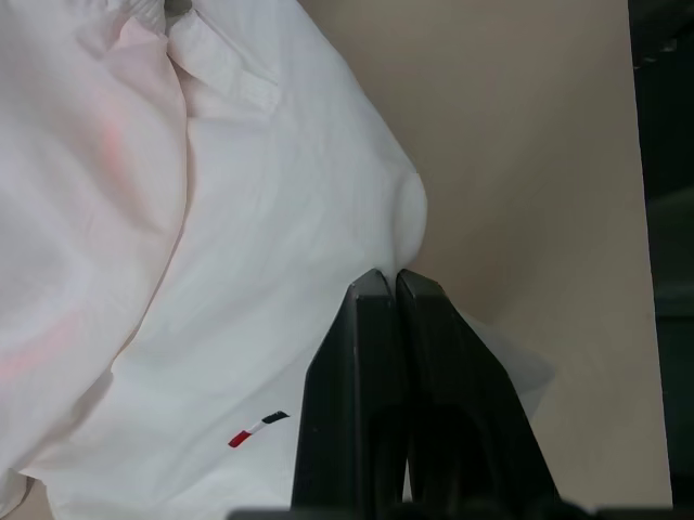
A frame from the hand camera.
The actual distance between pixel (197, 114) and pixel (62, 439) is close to 6.8 in.
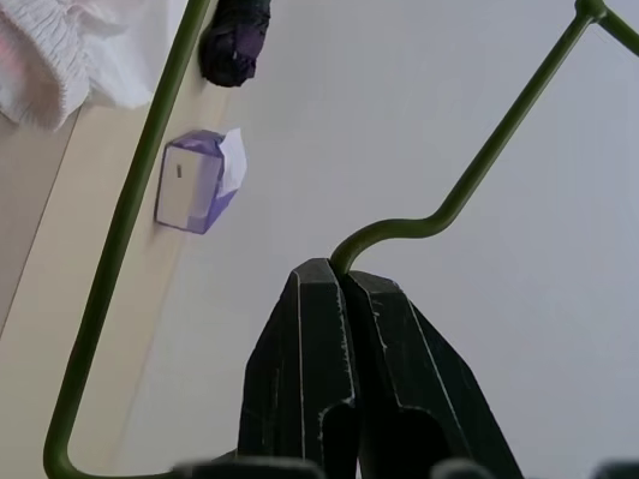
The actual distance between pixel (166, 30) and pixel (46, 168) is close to 4.6 in.
